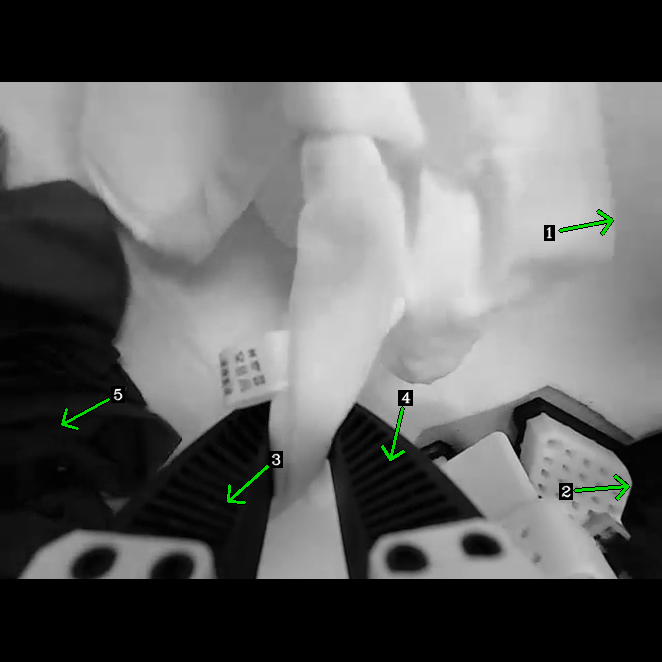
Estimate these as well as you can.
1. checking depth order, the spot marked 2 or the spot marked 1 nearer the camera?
spot marked 1
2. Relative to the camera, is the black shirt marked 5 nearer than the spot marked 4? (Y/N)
N.
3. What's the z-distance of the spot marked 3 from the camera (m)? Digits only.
0.089
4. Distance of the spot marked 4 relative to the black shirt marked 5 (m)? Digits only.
0.166
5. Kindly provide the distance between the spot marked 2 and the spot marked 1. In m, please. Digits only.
0.132
